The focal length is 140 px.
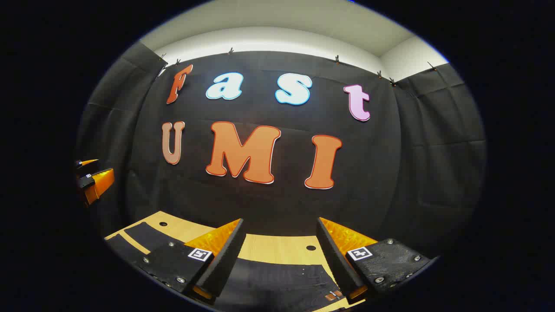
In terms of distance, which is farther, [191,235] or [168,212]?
[168,212]

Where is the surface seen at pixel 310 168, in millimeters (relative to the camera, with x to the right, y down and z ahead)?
(159, 53, 670)

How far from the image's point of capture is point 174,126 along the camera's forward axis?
26.01 inches

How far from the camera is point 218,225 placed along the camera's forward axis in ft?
2.282

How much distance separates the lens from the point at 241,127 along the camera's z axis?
0.653 meters

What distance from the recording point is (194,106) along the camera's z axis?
0.661 m

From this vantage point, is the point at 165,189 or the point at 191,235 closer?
the point at 191,235

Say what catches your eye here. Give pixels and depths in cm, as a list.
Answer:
- wooden table [282, 249]: 58.4 cm

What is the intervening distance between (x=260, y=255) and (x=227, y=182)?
1.497 feet

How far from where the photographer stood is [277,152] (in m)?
0.653

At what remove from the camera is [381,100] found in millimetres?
689

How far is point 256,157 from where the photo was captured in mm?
647

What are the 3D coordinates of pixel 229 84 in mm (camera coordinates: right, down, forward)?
(-288, -494, 662)

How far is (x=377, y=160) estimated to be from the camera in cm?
68.5

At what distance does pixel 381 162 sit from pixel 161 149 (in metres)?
1.409

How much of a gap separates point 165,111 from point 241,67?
1.974ft

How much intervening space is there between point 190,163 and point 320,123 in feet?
2.441
